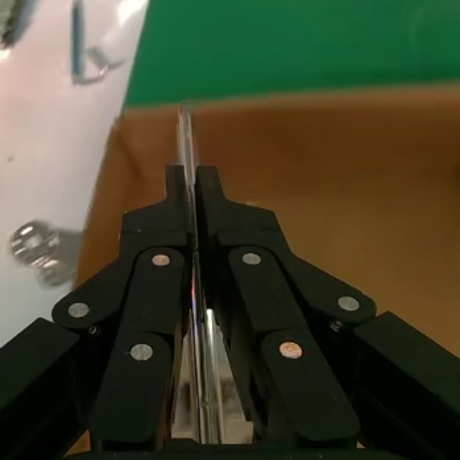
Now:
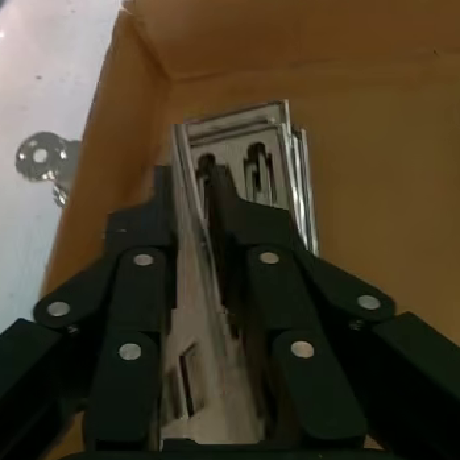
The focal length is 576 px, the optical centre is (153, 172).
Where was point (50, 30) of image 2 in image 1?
[23, 116]
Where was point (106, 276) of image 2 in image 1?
on the gripper
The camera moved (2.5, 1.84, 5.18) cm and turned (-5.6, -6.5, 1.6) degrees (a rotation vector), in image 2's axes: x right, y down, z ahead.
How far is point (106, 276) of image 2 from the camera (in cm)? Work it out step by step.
Match in image 1: it moves with the camera, so can't triangulate
Depth by eye ≈ 11.6 cm
